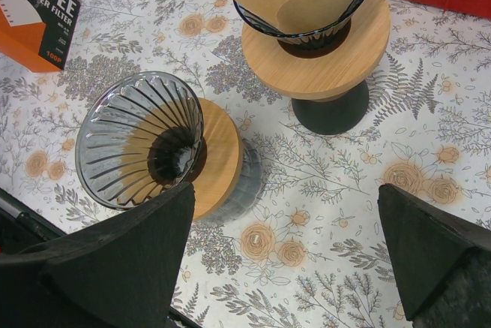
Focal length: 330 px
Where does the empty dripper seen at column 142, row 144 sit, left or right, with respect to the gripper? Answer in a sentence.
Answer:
Measured against the claw, the empty dripper seen at column 142, row 144 lies left.
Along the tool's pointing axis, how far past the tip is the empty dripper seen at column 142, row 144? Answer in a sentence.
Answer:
The approach-axis offset between the TCP and the empty dripper seen at column 142, row 144 is 11 centimetres.
